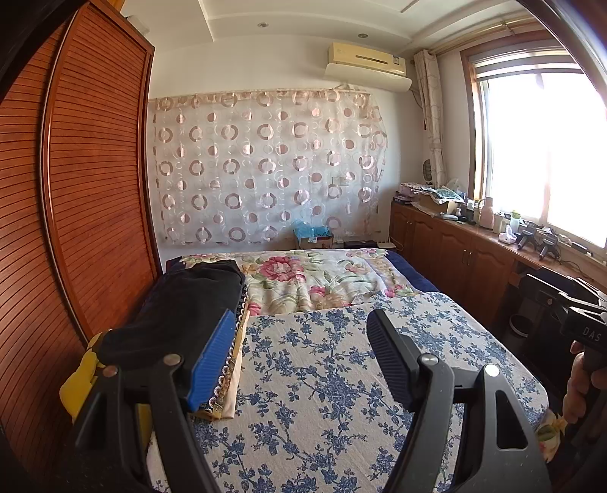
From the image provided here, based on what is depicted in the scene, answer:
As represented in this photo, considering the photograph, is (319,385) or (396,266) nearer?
(319,385)

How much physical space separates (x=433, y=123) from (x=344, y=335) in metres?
2.19

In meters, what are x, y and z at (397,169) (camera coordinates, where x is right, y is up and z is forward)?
(0.984, 0.852, 2.162)

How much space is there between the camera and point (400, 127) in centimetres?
200.8

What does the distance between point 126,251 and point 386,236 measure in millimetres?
2301

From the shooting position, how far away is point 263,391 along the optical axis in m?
0.30

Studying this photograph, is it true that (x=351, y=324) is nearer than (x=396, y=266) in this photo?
Yes

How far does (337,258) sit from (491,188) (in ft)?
4.96

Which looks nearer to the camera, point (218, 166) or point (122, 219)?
point (122, 219)

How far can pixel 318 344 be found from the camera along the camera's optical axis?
408 millimetres

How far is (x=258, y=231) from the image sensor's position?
7.002ft

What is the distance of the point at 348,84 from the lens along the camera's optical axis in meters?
1.78

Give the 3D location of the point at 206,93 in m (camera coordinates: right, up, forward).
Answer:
(-0.849, 1.410, 1.603)

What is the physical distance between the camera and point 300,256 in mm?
1468

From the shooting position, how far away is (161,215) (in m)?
1.90

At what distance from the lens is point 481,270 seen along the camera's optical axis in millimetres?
1201

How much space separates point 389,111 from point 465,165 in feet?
3.05
